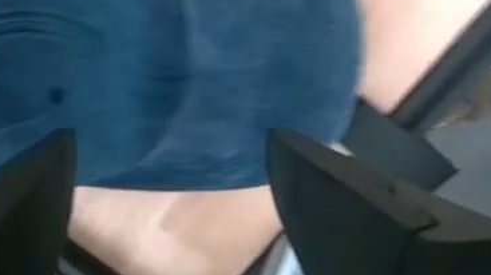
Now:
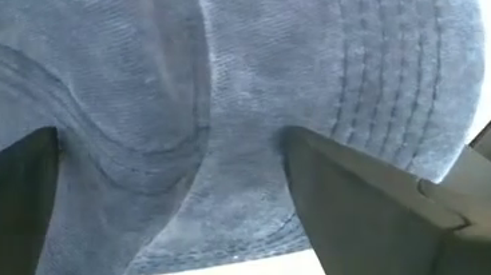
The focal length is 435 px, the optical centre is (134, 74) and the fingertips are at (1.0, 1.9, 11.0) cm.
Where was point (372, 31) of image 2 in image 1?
[288, 28]
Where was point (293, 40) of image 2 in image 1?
[239, 31]
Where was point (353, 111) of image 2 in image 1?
[275, 76]
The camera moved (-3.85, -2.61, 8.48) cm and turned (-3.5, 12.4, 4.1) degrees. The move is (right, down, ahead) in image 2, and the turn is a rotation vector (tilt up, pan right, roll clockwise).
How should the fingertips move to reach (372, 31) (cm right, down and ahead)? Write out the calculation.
Same point in image 1: (288, 28)
Lens distortion: small
With the camera's turn undone = (288, 28) rotated by (3.5, -12.4, -4.1) degrees = (185, -3)
Shift in x = 185 - 372 = -187 px
Pixels from centre = 185 - 134 = 51 px
Depth = (focal length · move right - pixels from centre · move ahead) / shift = (435 · (-3.85) - 51 · 8.48) / (-187) = (-1674.75 - 432.48) / (-187) = -2107.23 / (-187) = 11.3 cm
Right of the camera = (x - centre x) · depth / focal length = (372 - 134) · 11.3 / 435 = 6.2 cm
Down from the camera = (y - centre y) · depth / focal length = (31 - 74) · 11.3 / 435 = -1.1 cm
From the fingertips = (right, down, depth) - fingertips = (6.2, -1.1, 11.3) - (1.0, 1.9, 11.0) = (5.2, -3.0, 0.3) cm
Would the fingertips close on that exact spot? no
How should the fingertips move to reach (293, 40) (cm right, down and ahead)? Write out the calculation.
Same point in image 1: (239, 31)
Lens distortion: small
With the camera's turn undone = (239, 31) rotated by (3.5, -12.4, -4.1) degrees = (139, 1)
Shift in x = 139 - 293 = -154 px
Pixels from centre = 139 - 134 = 5 px
Depth = (focal length · move right - pixels from centre · move ahead) / shift = (435 · (-3.85) - 5 · 8.48) / (-154) = (-1674.75 - 42.4) / (-154) = -1717.15 / (-154) = 11.2 cm
Right of the camera = (x - centre x) · depth / focal length = (293 - 134) · 11.2 / 435 = 4.1 cm
Down from the camera = (y - centre y) · depth / focal length = (40 - 74) · 11.2 / 435 = -0.9 cm
From the fingertips = (right, down, depth) - fingertips = (4.1, -0.9, 11.2) - (1.0, 1.9, 11.0) = (3.1, -2.8, 0.2) cm
Would the fingertips close on that exact spot? no
